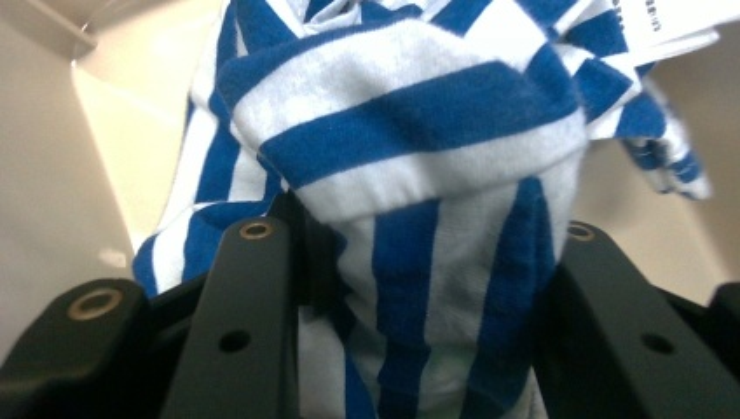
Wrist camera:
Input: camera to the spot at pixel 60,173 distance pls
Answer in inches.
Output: The spot at pixel 60,173 sits about 4.3in away.
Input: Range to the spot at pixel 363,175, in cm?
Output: It's about 6.3cm away.
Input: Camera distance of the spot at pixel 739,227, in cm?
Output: It's roughly 11.2cm from the lens.
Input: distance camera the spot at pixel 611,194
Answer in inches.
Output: The spot at pixel 611,194 sits about 4.9in away.
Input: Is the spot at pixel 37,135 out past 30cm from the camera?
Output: No
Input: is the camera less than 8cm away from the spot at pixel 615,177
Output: No
